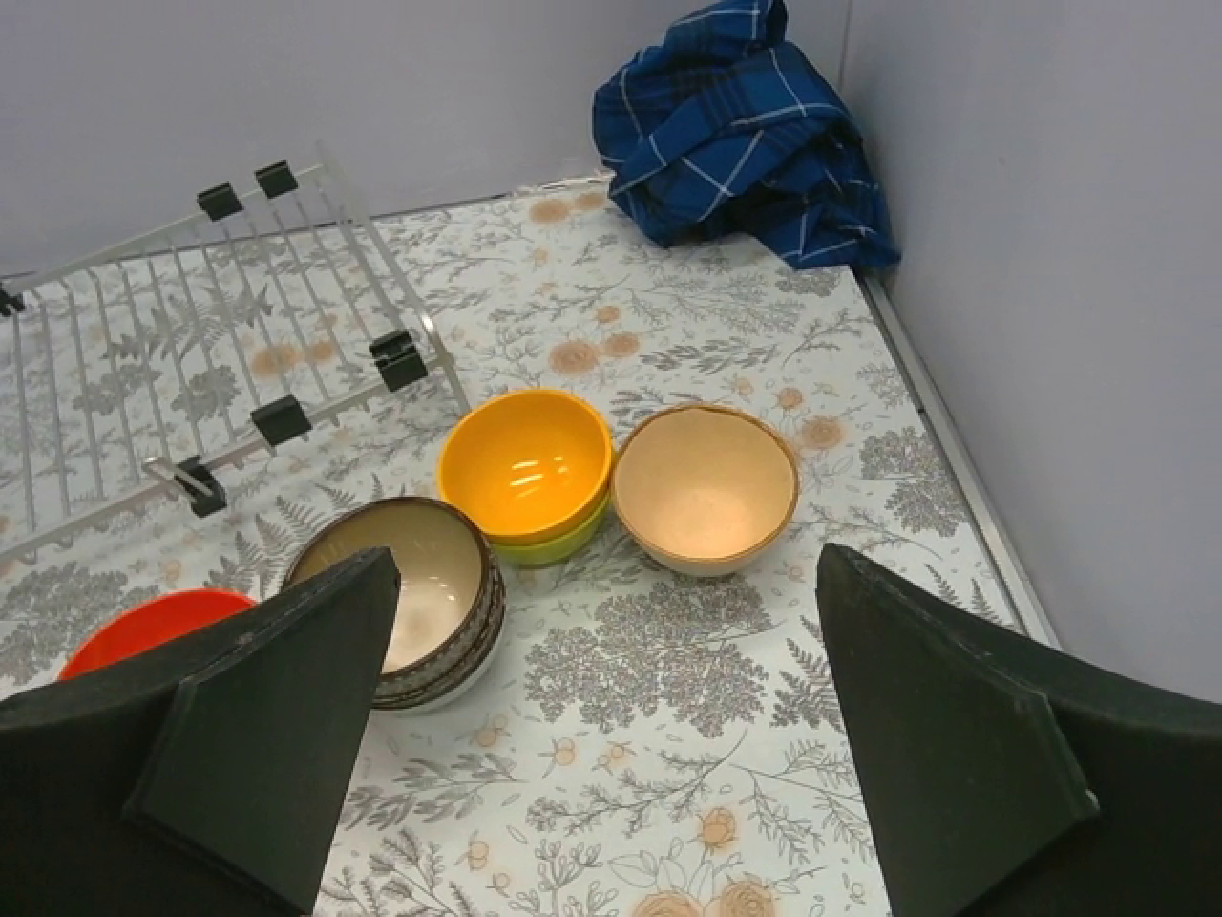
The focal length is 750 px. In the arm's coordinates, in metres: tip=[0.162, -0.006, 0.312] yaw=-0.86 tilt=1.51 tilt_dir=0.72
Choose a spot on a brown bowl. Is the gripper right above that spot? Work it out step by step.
Brown bowl: pixel (451, 593)
Going straight down, the gripper lands at: (671, 847)
Gap right in the picture: about -0.119 m
Gap up in the picture: about 0.126 m
Picture right, in the arm's axes = (cos(yaw), sin(yaw)) = (cos(-0.86), sin(-0.86)) = (0.652, -0.758)
Picture up, in the arm's axes = (-sin(yaw), cos(yaw)) = (0.758, 0.652)
Move = gap right * picture right + gap up * picture up = -0.119 * (0.652, -0.758) + 0.126 * (0.758, 0.652) = (0.018, 0.172) m
Goal = tip + move = (0.162, -0.006) + (0.018, 0.172) = (0.180, 0.166) m
Length of the move = sqrt(0.018^2 + 0.172^2) = 0.173 m
Lined up (within 0.02 m)? 0.173 >= 0.02, so no
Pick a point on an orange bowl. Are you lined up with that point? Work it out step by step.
Orange bowl: pixel (172, 616)
Going straight down, the gripper lands at: (671, 847)
Gap right in the picture: about -0.282 m
Gap up in the picture: about 0.114 m
Picture right, in the arm's axes = (cos(yaw), sin(yaw)) = (cos(-0.86), sin(-0.86)) = (0.652, -0.758)
Picture up, in the arm's axes = (-sin(yaw), cos(yaw)) = (0.758, 0.652)
Move = gap right * picture right + gap up * picture up = -0.282 * (0.652, -0.758) + 0.114 * (0.758, 0.652) = (-0.097, 0.288) m
Goal = tip + move = (0.162, -0.006) + (-0.097, 0.288) = (0.065, 0.282) m
Length of the move = sqrt((-0.097)^2 + 0.288^2) = 0.304 m
Lined up (within 0.02 m)? 0.304 >= 0.02, so no
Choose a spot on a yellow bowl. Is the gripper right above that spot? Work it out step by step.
Yellow bowl: pixel (524, 467)
Going straight down, the gripper lands at: (671, 847)
Gap right in the picture: about -0.087 m
Gap up in the picture: about 0.224 m
Picture right, in the arm's axes = (cos(yaw), sin(yaw)) = (cos(-0.86), sin(-0.86)) = (0.652, -0.758)
Picture up, in the arm's axes = (-sin(yaw), cos(yaw)) = (0.758, 0.652)
Move = gap right * picture right + gap up * picture up = -0.087 * (0.652, -0.758) + 0.224 * (0.758, 0.652) = (0.113, 0.212) m
Goal = tip + move = (0.162, -0.006) + (0.113, 0.212) = (0.275, 0.206) m
Length of the move = sqrt(0.113^2 + 0.212^2) = 0.240 m
Lined up (within 0.02 m)? 0.240 >= 0.02, so no
